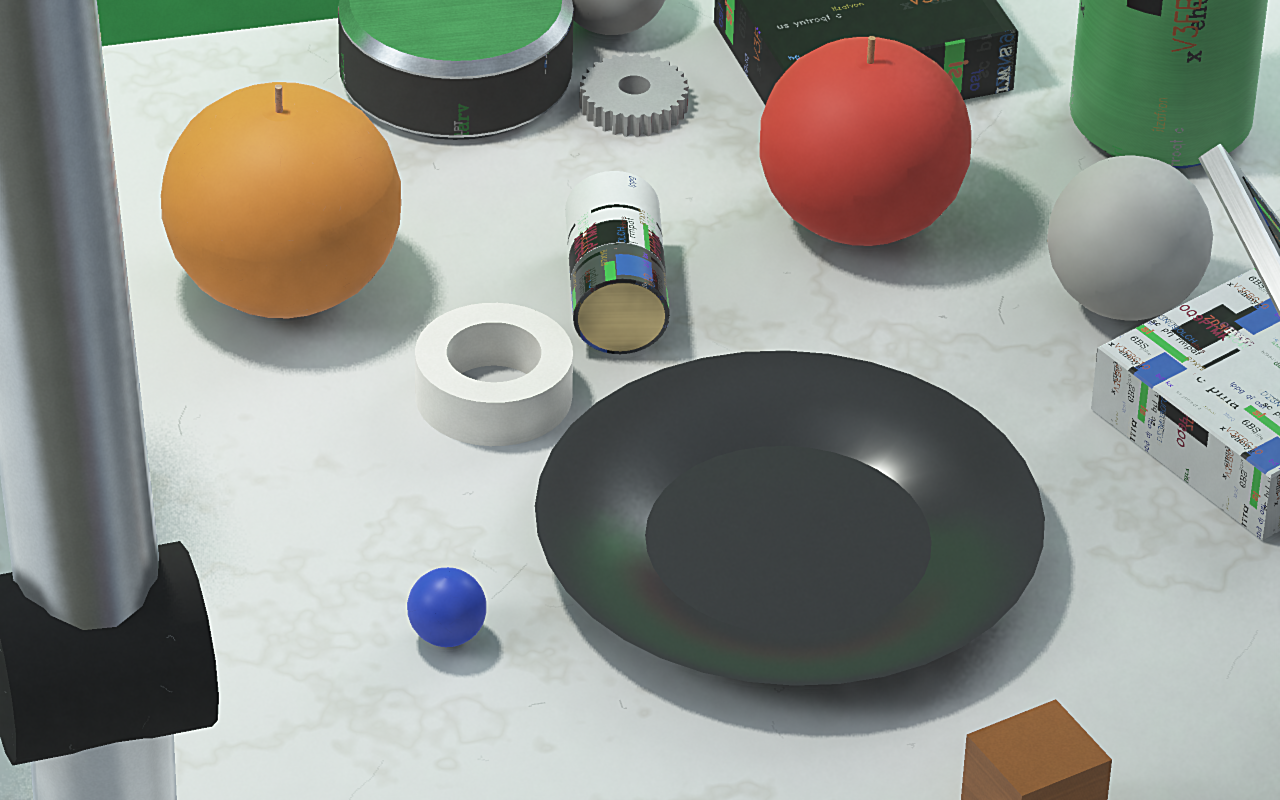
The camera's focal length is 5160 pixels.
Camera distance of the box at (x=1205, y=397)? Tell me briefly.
1.71 meters or so.
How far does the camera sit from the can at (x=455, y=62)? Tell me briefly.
The camera is 1.83 meters from the can at (x=455, y=62).
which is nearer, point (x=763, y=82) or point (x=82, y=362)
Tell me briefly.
It's point (x=82, y=362).
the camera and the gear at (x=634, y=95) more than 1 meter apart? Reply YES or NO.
YES.
